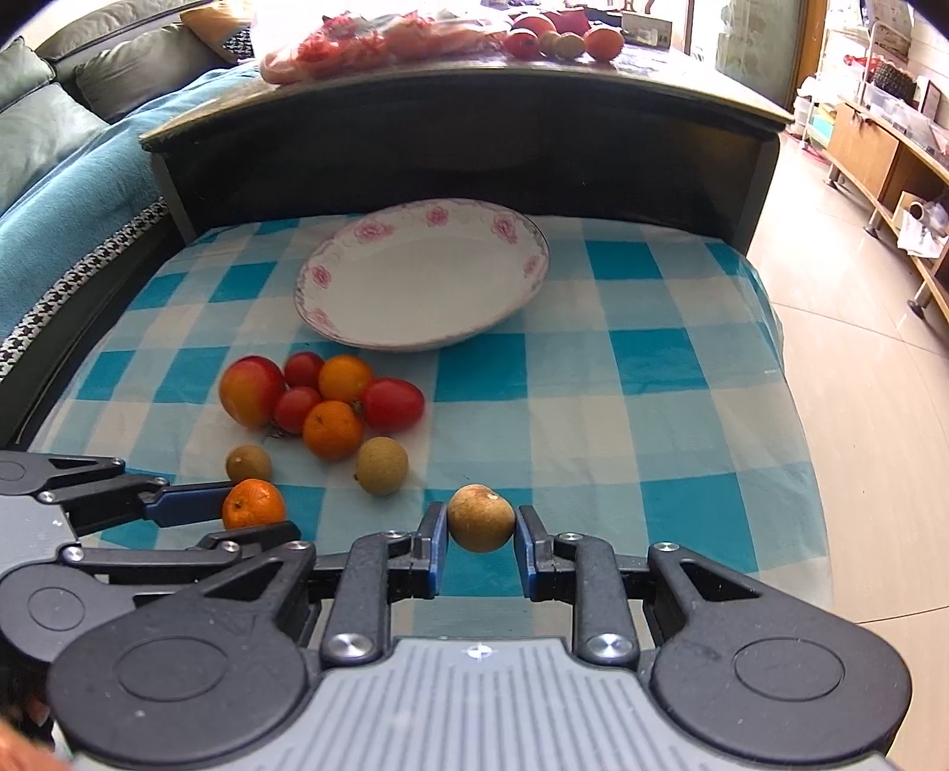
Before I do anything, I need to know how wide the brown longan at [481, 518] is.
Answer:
2.2 cm.
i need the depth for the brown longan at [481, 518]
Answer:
12.9 cm.
